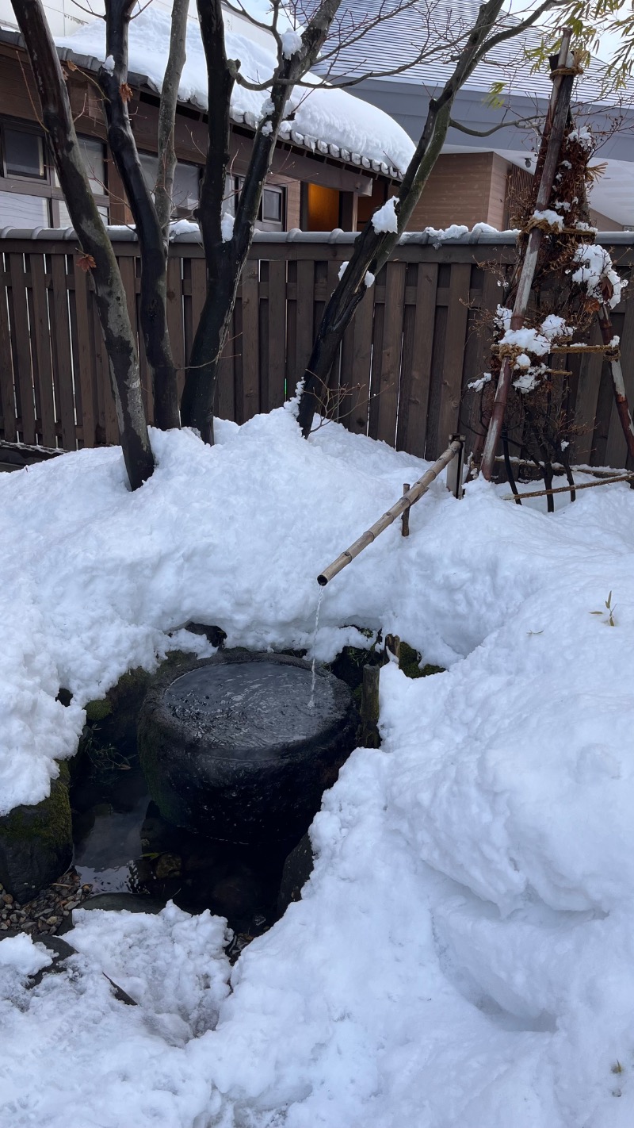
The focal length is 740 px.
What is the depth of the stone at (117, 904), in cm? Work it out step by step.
Endpoints: (83, 900), (165, 905)
True size: about 37.0 cm
Size in pixels = sqrt((165 - 83)^2 + (905 - 900)^2) = 82 px
Distance = focal length * true size / size in pixels = 740 * 37.0 / 82 = 333.9 cm
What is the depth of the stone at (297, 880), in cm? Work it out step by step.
Endpoints: (303, 836), (283, 913)
True size: about 34.6 cm
Size in pixels = sqrt((303 - 283)^2 + (913 - 836)^2) = 80 px
Distance = focal length * true size / size in pixels = 740 * 34.6 / 80 = 320.1 cm
